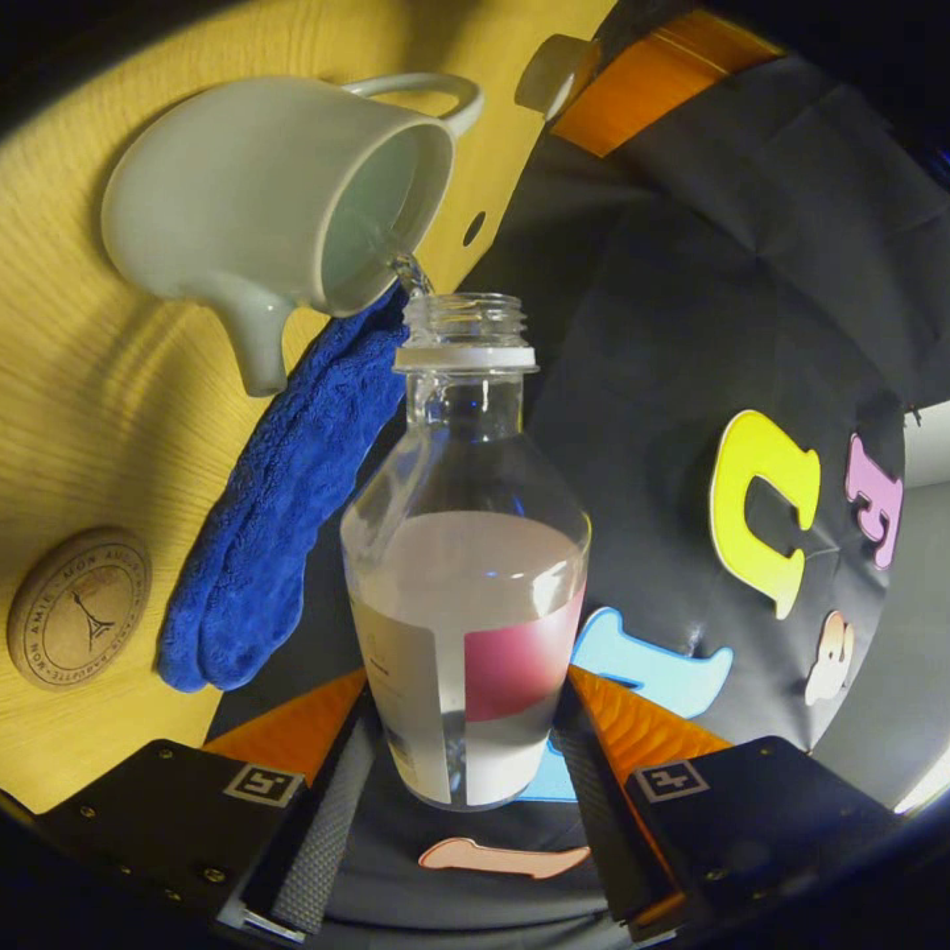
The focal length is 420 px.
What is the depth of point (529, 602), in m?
0.077
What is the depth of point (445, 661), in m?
0.080
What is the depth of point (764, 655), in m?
0.488
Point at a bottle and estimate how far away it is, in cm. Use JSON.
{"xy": [463, 529], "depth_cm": 7.8}
